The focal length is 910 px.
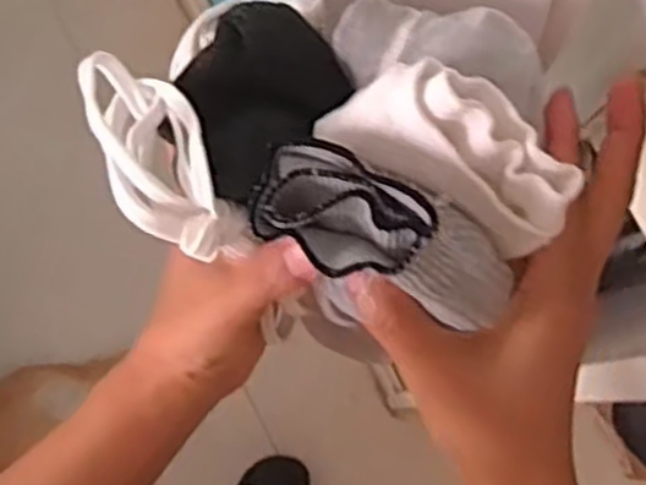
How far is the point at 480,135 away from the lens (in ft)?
0.948

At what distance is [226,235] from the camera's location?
32.5 centimetres

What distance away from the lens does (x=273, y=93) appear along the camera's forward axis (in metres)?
0.327

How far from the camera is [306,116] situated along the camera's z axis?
330mm

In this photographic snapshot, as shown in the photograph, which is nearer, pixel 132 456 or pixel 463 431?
pixel 463 431

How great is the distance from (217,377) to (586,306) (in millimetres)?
153

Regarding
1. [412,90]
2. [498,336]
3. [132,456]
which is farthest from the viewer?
[132,456]

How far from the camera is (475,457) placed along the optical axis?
1.067 feet

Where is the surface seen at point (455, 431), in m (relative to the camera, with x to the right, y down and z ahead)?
(0.047, 0.067, 0.323)

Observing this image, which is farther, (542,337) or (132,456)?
(132,456)

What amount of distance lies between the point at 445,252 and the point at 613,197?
9.8 cm

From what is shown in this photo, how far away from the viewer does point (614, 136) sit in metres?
0.347

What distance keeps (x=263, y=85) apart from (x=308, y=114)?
1.9 centimetres

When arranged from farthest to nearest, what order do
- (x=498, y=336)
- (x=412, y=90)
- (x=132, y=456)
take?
1. (x=132, y=456)
2. (x=498, y=336)
3. (x=412, y=90)

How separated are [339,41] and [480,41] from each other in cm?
5.1

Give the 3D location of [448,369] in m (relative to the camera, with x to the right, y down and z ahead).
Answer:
(0.044, 0.044, 0.321)

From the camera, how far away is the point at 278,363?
1.432 metres

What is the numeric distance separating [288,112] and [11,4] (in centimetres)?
137.9

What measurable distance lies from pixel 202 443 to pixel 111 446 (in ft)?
3.515

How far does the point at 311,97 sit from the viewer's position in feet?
1.084

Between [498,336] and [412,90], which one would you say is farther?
[498,336]

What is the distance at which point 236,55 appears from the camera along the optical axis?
1.090ft

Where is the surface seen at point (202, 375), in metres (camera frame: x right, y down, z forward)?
(-0.050, 0.055, 0.377)
